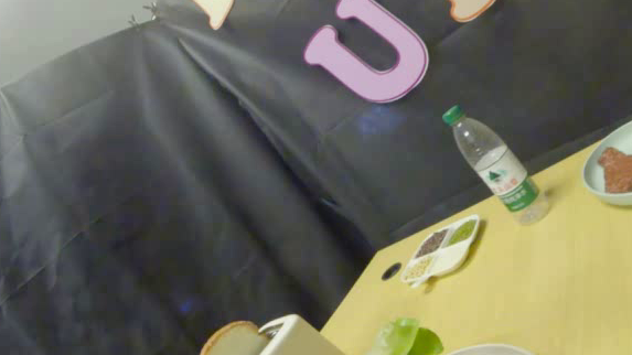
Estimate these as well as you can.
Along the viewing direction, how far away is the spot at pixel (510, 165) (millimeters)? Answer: 486 mm or so.
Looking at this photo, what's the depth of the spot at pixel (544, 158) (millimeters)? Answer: That's 723 mm.
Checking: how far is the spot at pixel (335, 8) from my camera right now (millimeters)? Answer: Depth: 859 mm.
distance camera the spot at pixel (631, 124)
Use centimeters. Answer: The camera is 42 cm from the spot at pixel (631, 124).
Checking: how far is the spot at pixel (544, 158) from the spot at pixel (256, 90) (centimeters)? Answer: Around 88 cm, point to point.
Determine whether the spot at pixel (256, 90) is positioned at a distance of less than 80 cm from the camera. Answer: No.
